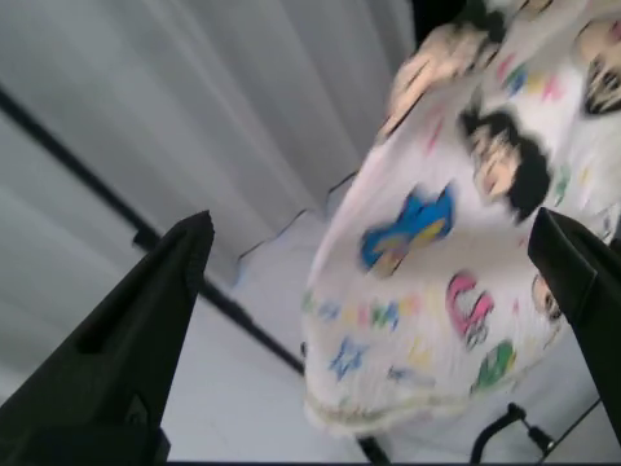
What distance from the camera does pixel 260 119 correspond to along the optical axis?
1.363m

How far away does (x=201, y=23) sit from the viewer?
112.2 cm

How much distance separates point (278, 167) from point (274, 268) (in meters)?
0.361

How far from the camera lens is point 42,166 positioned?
1.116 m

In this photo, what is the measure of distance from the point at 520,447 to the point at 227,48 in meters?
1.249

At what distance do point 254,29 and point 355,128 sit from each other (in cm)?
51.7

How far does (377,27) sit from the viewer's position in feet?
4.253

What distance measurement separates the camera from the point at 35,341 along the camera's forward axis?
1.347 meters

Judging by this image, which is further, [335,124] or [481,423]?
[335,124]

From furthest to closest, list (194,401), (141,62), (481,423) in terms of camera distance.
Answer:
1. (194,401)
2. (141,62)
3. (481,423)

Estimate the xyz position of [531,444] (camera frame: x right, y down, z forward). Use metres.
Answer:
(0.480, 0.461, 0.875)

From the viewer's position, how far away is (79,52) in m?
1.032

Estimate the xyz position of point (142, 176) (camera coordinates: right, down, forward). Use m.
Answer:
(-0.497, -0.168, 1.295)

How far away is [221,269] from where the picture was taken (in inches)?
61.70

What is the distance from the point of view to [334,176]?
162.9cm

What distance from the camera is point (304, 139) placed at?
4.924 ft

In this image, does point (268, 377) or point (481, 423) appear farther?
point (268, 377)

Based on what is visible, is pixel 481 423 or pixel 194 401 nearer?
pixel 481 423

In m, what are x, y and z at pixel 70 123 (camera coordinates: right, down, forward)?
(-0.601, -0.275, 1.097)

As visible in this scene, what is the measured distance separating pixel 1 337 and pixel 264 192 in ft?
2.947

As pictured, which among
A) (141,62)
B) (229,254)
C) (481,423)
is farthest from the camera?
(229,254)

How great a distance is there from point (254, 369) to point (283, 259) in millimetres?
409

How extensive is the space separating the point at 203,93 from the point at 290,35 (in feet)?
1.036
